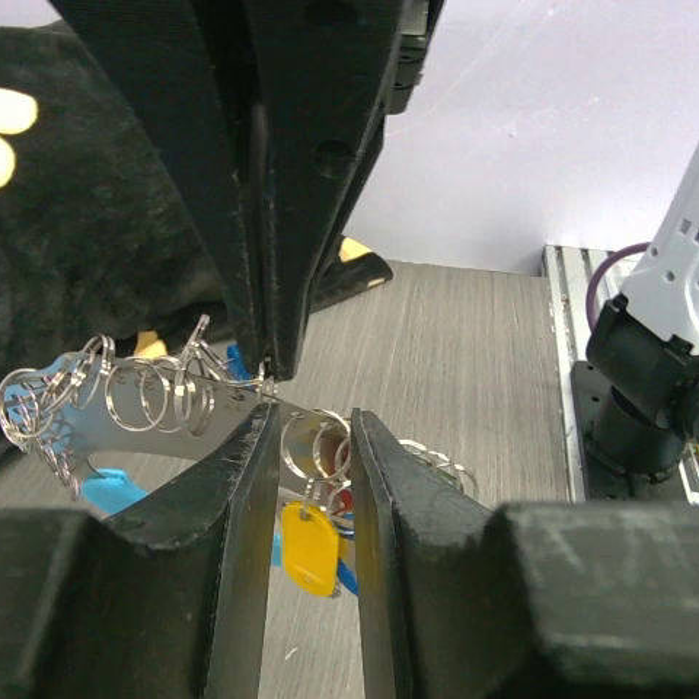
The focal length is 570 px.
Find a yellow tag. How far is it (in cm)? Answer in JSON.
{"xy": [309, 535], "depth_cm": 17.7}
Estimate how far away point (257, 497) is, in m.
0.104
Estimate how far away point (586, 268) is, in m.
0.656
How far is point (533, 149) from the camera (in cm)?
62.7
